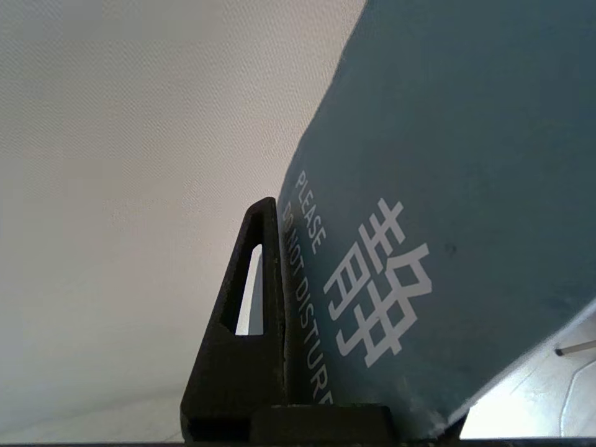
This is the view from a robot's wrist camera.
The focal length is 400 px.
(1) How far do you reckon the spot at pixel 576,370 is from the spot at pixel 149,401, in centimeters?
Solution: 136.1 cm.
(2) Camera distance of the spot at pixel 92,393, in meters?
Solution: 0.704 m.
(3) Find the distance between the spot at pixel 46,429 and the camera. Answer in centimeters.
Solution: 80.3 cm.
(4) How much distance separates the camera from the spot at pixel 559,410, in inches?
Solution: 51.8 in.
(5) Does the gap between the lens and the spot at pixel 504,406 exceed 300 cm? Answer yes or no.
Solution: No.
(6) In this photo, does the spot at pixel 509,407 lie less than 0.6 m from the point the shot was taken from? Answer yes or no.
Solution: No.
